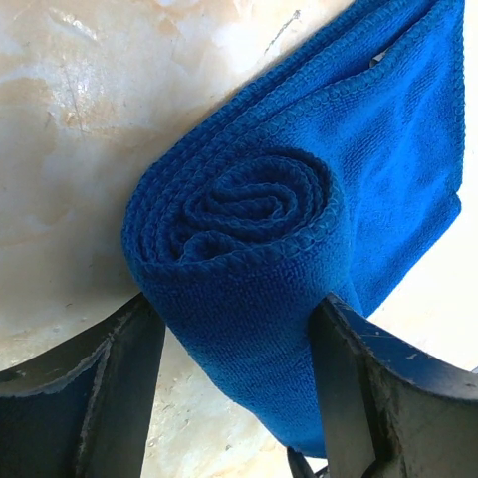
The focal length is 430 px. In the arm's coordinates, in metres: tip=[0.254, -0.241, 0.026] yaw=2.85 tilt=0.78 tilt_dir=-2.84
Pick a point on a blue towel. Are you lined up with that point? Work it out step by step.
Blue towel: at (295, 204)
Where the gripper would land if lowered straight down: (233, 294)
Gap right in the image ~ 0.010 m
Gap up in the image ~ 0.036 m
Image right, in the arm's axes = (cos(yaw), sin(yaw)) = (cos(2.85), sin(2.85)) = (-0.958, 0.287)
Image up, in the arm's axes = (-sin(yaw), cos(yaw)) = (-0.287, -0.958)
Move = gap right * image right + gap up * image up = 0.010 * (-0.958, 0.287) + 0.036 * (-0.287, -0.958) = (-0.020, -0.032) m
New position = tip + move = (0.254, -0.241) + (-0.020, -0.032) = (0.234, -0.273) m
Distance to move = sqrt((-0.020)**2 + (-0.032)**2) = 0.038 m
Lined up (within 0.02 m)? 0.038 >= 0.02, so no
